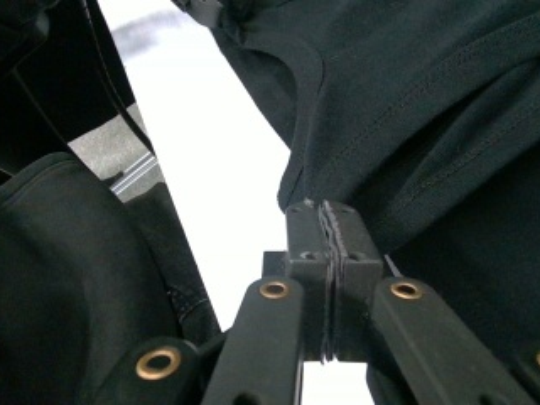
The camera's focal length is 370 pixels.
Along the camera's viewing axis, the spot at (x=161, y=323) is 23 cm out.
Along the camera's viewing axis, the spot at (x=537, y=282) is 12 cm out.
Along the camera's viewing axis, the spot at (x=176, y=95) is 27 cm out.
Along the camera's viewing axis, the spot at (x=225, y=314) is 17 cm out.
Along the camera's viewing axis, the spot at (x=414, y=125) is 14 cm out.
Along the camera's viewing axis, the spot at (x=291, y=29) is 23 cm out.
